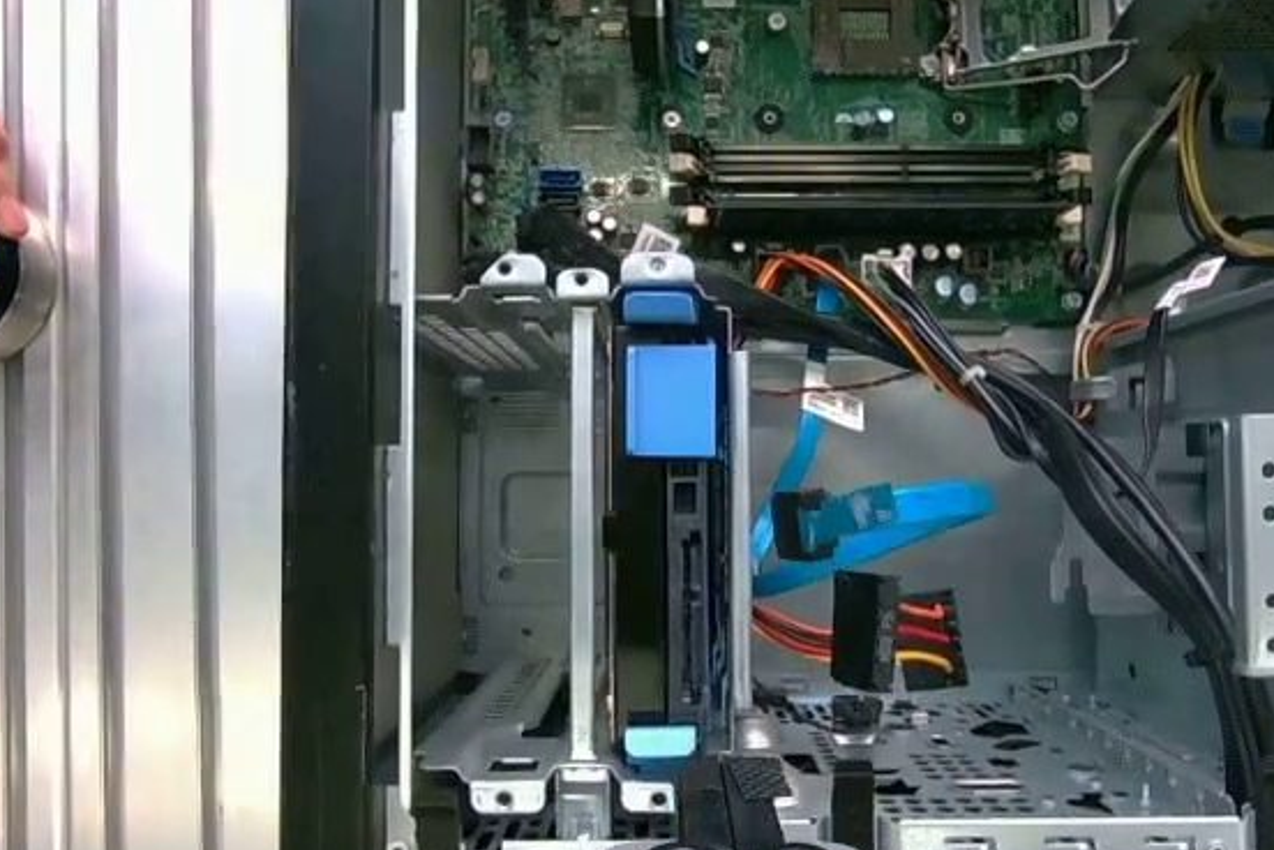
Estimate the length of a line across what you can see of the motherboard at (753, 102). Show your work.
Physical span ≈ 24.2 cm
Edges: (469, 102), (1083, 102)
Span in the image = 1083 − 469 = 614 px
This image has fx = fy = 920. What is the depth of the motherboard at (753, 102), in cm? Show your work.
Distance from the camera = focal length × physical span ÷ span in the image = 920 × 24.2 ÷ 614 = 36.3 cm
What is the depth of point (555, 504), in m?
0.37
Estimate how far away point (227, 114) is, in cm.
38.2
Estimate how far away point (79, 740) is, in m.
0.37
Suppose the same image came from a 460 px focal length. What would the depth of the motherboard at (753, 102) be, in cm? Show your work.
Distance from the camera = focal length × physical span ÷ span in the image = 460 × 24.2 ÷ 614 = 18.1 cm
